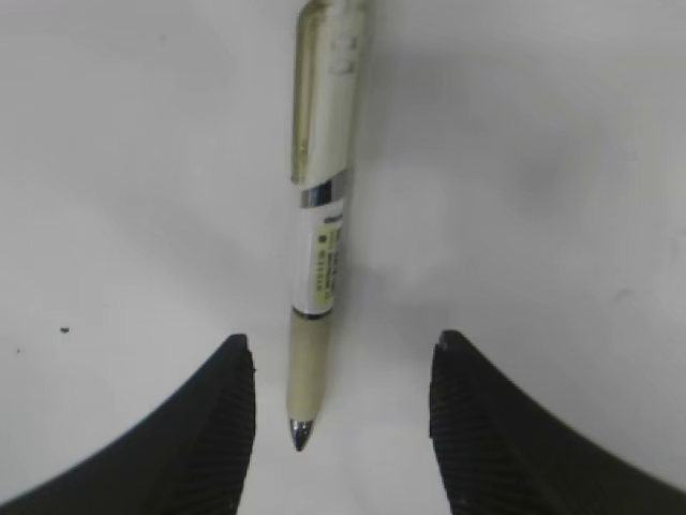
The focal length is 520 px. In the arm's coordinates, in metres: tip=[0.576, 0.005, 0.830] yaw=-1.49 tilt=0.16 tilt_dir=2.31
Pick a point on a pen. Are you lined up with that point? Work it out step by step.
Pen: at (332, 26)
Going straight down, the gripper lands at: (352, 267)
Offset right in the image ≈ -0.005 m
Offset up in the image ≈ 0.065 m
Image right, in the arm's axes = (cos(yaw), sin(yaw)) = (cos(-1.49), sin(-1.49)) = (0.081, -0.997)
Image up, in the arm's axes = (-sin(yaw), cos(yaw)) = (0.997, 0.081)
Move = offset right × image right + offset up × image up = -0.005 × (0.081, -0.997) + 0.065 × (0.997, 0.081) = (0.064, 0.010) m
New position = tip + move = (0.576, 0.005) + (0.064, 0.010) = (0.640, 0.015) m
Distance to move = √(0.064² + 0.010²) = 0.065 m
Lined up (within 0.02 m)? 0.065 ≥ 0.02, so no
